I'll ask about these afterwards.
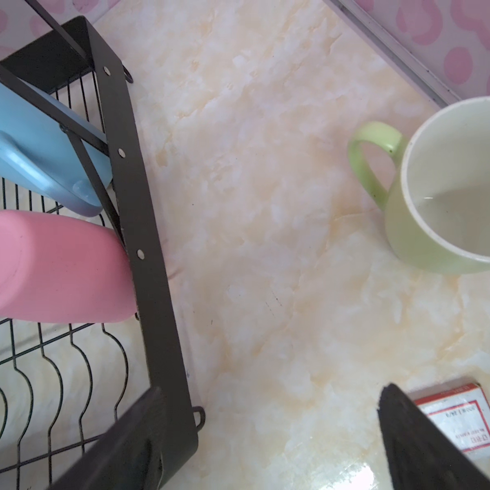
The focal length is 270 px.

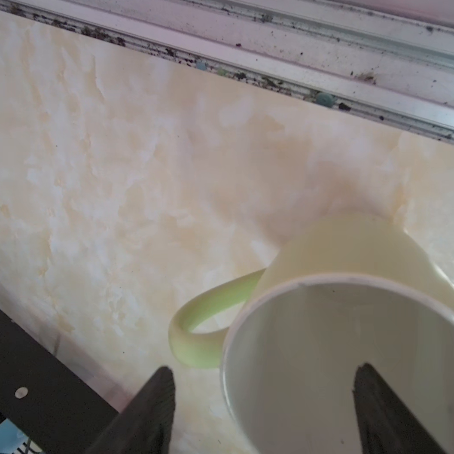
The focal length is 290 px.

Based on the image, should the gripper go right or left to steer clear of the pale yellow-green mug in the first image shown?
Left.
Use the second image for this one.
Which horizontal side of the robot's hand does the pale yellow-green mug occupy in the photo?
Right.
